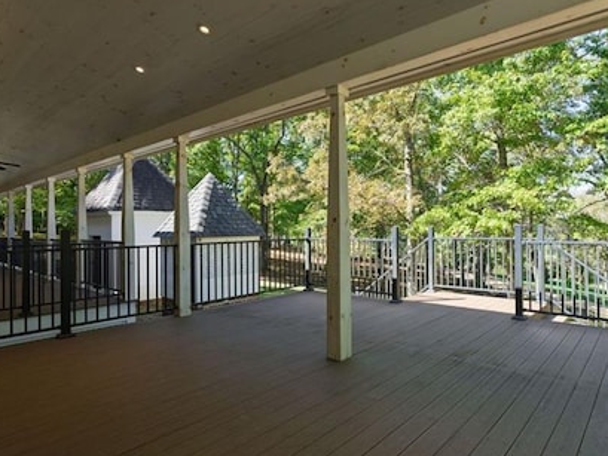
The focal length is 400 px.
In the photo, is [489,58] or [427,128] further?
[427,128]

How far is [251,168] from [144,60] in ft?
49.0

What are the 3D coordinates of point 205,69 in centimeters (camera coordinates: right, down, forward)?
(-96, -159, 407)

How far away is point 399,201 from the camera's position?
11031 mm

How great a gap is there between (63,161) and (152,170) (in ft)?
19.0

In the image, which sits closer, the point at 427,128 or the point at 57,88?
the point at 57,88

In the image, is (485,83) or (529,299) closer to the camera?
(529,299)

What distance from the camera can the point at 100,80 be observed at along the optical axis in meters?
4.74

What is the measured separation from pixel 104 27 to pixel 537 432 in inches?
178

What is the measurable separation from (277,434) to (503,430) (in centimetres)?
135

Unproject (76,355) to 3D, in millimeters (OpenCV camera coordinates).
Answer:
(-2181, 1242, 4042)

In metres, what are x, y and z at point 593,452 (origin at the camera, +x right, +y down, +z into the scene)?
(1.56, 1.21, 2.00)

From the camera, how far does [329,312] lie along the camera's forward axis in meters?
3.74

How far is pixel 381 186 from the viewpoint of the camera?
36.6 feet

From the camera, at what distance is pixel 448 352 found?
12.2ft

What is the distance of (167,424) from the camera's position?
8.36ft

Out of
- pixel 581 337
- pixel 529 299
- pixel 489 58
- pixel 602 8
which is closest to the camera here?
pixel 602 8

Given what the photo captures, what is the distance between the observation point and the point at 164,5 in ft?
10.6

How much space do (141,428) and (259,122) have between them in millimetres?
3501

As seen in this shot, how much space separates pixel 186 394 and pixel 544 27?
3.54 metres

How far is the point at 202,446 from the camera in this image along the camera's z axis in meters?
2.27

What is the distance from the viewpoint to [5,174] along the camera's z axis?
37.5 ft

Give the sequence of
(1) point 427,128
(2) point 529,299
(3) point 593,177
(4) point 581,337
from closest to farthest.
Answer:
(4) point 581,337 < (2) point 529,299 < (3) point 593,177 < (1) point 427,128
